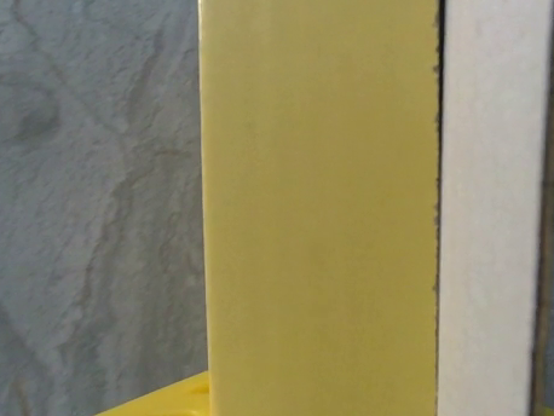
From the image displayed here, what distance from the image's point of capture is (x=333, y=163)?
52 mm

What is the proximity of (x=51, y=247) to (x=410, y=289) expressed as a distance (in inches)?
7.73

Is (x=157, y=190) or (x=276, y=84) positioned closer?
(x=276, y=84)

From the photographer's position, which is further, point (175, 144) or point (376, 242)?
point (175, 144)

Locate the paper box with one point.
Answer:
(318, 161)

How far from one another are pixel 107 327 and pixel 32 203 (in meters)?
0.06

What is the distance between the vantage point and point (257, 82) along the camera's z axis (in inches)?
2.09

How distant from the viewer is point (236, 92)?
54 millimetres

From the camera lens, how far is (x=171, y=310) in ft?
0.72

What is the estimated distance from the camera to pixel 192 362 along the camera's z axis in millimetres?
221

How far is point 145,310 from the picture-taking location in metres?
0.22

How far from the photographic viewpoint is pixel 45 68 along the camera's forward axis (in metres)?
0.22

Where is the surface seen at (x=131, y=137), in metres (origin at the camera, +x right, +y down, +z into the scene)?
(-0.066, -0.032, 0.221)

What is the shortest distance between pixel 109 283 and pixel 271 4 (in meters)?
0.19

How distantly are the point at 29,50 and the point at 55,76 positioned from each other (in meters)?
0.01

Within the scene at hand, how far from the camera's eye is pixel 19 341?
20.8 cm

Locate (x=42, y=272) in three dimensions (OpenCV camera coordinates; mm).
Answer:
(-100, 28, 211)
